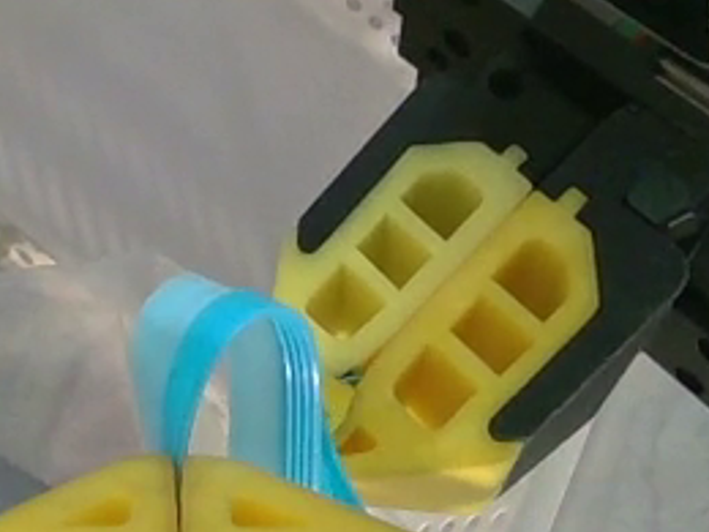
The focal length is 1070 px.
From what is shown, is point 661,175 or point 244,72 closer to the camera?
point 661,175

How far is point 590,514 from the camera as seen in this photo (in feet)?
1.737

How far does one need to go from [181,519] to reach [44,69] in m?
0.416

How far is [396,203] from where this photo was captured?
0.596 feet

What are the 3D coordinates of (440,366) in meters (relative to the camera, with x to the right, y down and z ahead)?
(0.013, 0.015, 0.177)

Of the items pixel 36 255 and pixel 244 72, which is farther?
pixel 244 72

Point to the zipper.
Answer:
(170, 336)

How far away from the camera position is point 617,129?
0.177 metres

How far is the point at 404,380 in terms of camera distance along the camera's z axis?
0.177 meters

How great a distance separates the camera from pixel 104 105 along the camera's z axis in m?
0.472

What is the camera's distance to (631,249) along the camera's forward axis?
17.3 centimetres

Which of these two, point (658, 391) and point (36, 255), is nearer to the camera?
point (36, 255)

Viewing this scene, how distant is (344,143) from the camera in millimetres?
534

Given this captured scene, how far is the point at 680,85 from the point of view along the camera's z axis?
183 mm

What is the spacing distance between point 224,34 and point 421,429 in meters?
0.381

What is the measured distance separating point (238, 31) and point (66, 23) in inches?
3.54

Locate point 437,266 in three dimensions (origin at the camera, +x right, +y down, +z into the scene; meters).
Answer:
(0.013, 0.000, 0.178)

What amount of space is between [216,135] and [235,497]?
0.422m
